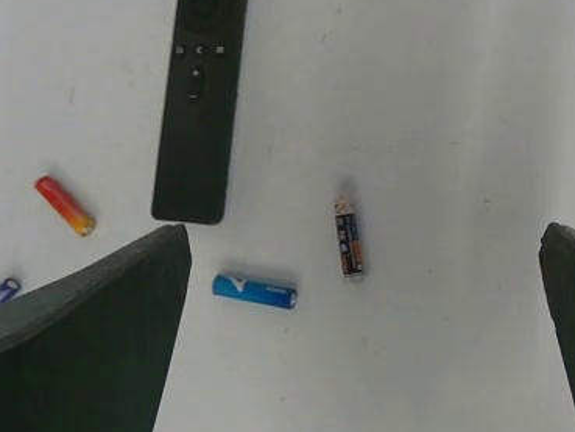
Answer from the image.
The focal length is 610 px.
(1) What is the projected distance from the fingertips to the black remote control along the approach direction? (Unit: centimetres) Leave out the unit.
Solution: 15.9
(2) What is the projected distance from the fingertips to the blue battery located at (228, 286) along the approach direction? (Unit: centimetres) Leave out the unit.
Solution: 6.5
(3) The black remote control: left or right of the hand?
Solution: left
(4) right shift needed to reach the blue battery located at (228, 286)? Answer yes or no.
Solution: No.
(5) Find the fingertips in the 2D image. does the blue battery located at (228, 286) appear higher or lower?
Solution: Lower.
